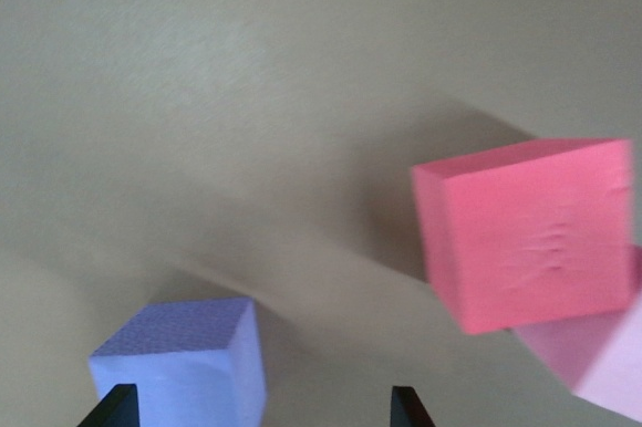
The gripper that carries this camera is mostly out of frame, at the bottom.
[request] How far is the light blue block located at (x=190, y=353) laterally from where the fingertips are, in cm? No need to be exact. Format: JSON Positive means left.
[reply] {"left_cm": 3}
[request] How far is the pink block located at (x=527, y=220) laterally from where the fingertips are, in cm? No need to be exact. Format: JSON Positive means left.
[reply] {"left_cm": -9}
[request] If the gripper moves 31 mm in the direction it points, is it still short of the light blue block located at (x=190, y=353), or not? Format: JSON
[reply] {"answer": false}
